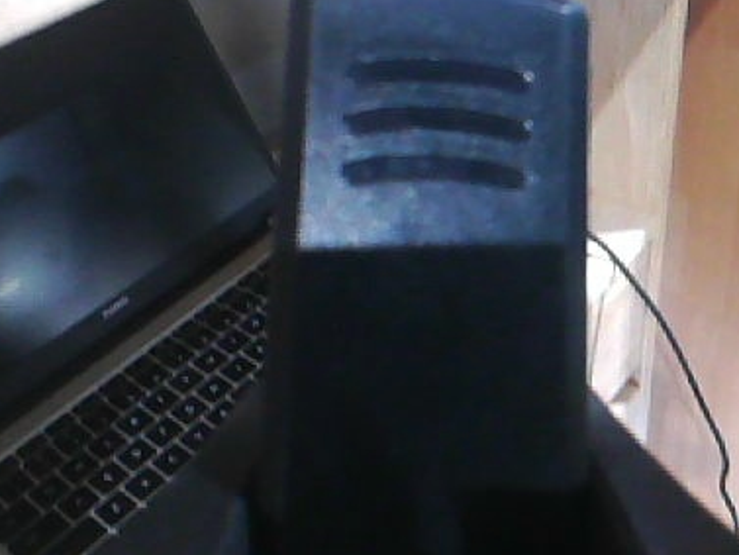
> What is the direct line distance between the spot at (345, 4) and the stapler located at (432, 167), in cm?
roughly 2.1cm
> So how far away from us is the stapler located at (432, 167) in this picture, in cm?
roughly 9.5cm
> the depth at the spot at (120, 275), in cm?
roughly 63.5cm
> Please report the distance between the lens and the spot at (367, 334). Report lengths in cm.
roughly 9.3cm
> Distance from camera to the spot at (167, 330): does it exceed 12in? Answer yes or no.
yes
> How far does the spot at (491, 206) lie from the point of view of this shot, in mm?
roughly 94mm
